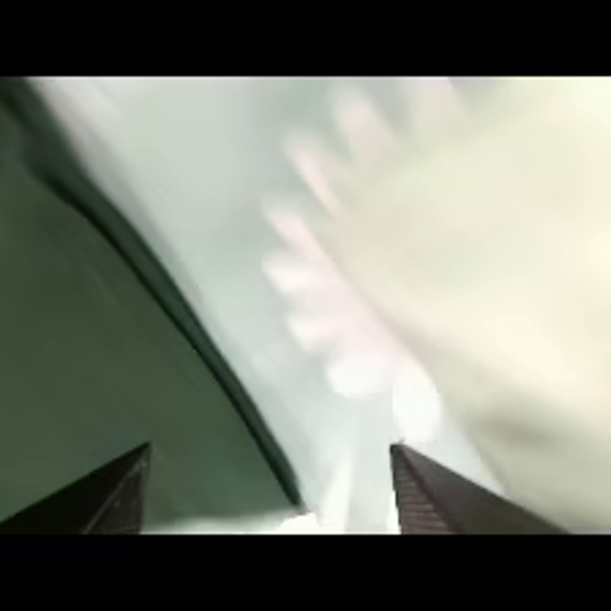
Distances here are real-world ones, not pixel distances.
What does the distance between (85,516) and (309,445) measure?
0.12 m

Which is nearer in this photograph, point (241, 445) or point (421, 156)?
point (421, 156)

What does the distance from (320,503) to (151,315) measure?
0.344 feet

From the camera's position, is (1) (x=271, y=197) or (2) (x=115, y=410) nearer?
(1) (x=271, y=197)

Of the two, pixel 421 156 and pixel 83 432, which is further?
pixel 83 432

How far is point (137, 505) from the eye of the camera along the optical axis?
7.08 inches

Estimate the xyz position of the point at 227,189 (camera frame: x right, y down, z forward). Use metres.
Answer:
(-0.013, -0.051, 0.211)

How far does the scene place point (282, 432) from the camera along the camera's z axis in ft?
0.83

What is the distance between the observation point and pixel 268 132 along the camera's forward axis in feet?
0.64

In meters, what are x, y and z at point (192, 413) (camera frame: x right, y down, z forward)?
(-0.032, 0.032, 0.270)

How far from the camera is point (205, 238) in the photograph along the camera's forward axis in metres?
0.22

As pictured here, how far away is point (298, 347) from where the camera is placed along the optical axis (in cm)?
22.9

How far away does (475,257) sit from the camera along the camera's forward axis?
18.6cm

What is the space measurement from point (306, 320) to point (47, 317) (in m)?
0.13

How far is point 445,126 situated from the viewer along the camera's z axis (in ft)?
0.57

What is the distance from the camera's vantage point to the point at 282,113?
19.1 cm

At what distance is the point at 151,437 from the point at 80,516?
0.493ft

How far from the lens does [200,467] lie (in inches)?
11.19

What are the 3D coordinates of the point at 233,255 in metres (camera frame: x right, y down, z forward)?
(-0.011, -0.030, 0.220)

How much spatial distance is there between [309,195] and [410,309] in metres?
0.05

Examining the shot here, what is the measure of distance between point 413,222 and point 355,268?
25mm
